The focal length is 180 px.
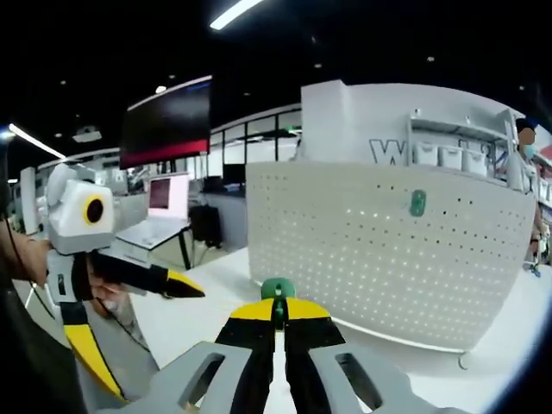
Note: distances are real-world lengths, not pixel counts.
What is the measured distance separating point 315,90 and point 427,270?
120.42 inches

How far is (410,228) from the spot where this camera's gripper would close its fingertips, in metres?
0.25

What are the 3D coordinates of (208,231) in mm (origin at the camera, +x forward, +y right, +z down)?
(2624, -1079, 272)

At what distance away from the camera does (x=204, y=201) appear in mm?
2832

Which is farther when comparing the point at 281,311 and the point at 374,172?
the point at 374,172

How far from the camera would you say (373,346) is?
28.8 cm

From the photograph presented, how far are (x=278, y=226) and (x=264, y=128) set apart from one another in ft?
13.90

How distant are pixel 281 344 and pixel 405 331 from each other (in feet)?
0.93

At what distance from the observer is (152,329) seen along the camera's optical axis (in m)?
0.30

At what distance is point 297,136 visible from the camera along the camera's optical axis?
142.44 inches

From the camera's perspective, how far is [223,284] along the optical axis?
0.55m

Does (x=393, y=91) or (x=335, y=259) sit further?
(x=393, y=91)

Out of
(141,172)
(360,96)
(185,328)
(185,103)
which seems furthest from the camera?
(141,172)

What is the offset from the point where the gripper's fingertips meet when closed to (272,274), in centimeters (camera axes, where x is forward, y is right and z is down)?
(37.6, -3.2, 12.0)

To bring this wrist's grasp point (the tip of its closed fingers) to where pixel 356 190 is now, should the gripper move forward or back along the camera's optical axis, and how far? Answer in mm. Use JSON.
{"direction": "forward", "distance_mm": 182}

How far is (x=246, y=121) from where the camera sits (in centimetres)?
439.0

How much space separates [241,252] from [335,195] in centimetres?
55.2

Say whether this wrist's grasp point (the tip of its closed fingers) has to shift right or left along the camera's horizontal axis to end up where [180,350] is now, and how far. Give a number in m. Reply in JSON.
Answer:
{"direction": "left", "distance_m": 0.227}

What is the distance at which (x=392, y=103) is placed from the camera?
1.94 metres

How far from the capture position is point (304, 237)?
40.8cm

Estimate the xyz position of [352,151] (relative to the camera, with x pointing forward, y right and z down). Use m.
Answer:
(2.523, 1.113, -0.952)

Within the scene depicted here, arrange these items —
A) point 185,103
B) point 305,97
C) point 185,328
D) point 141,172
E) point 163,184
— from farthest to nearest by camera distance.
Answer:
point 141,172 > point 305,97 > point 163,184 > point 185,103 > point 185,328

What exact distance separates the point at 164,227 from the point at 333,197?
29.16 inches

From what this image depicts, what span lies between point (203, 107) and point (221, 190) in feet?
7.92

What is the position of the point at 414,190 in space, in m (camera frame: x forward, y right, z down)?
(0.240, 0.222, -0.039)

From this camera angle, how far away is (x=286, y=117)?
12.052ft
